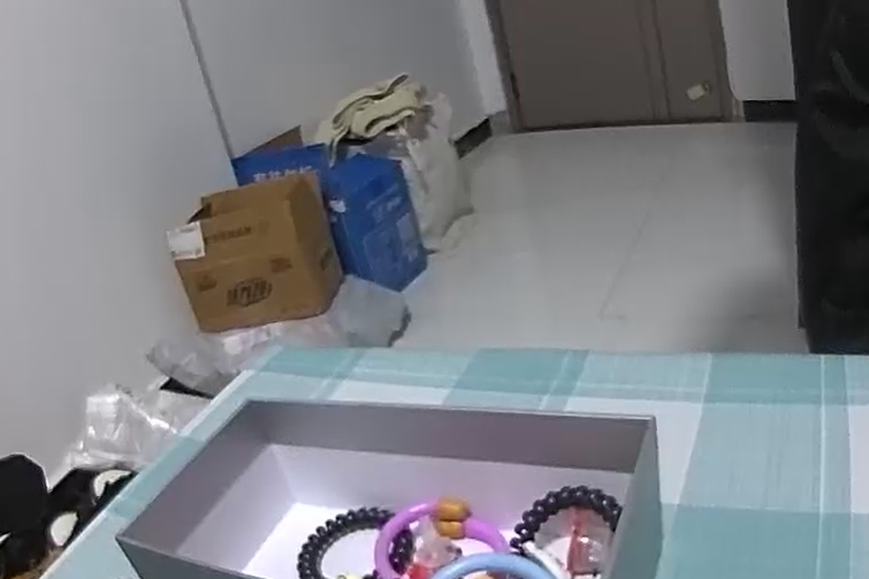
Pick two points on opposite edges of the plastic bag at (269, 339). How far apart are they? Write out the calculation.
True size: about 48.6 cm
Edges: (161, 371), (404, 300)
Apparent size = sqrt((404 - 161)^2 + (371 - 300)^2) = 253 px
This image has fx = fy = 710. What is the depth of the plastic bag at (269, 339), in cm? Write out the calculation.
Depth = focal length * true size / apparent size = 710 * 48.6 / 253 = 136.4 cm
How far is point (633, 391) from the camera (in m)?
0.364
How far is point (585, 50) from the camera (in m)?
2.336
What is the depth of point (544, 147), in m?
2.353
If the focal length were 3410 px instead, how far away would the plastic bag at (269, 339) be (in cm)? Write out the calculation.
Depth = focal length * true size / apparent size = 3410 * 48.6 / 253 = 655.0 cm
